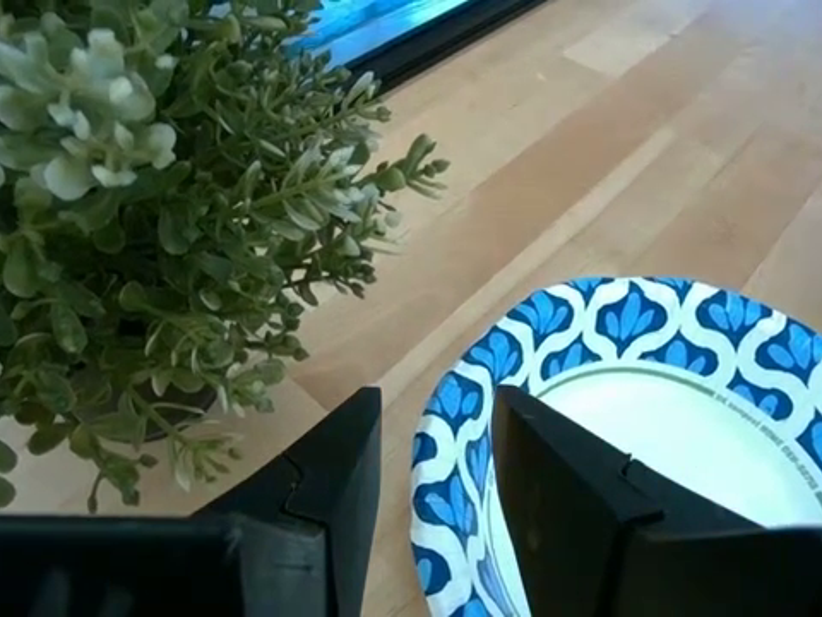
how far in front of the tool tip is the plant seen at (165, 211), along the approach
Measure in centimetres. 0.9 centimetres
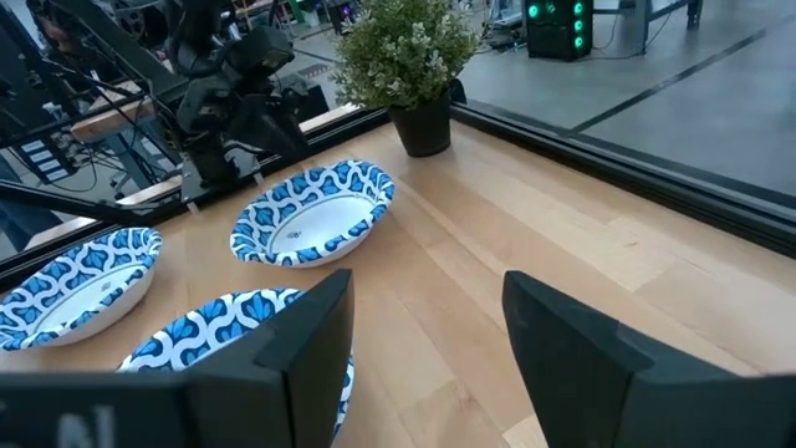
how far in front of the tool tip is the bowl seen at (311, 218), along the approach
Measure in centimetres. 37.4 centimetres
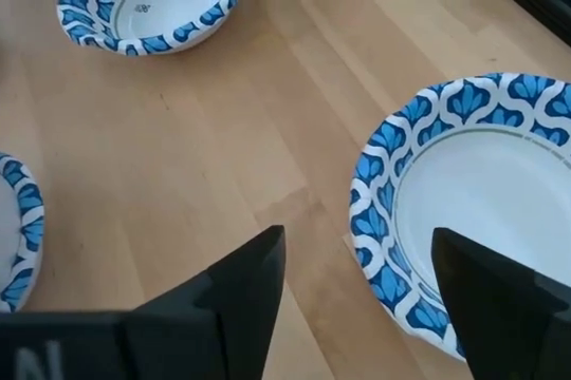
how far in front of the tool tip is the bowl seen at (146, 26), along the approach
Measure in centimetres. 28.9 centimetres
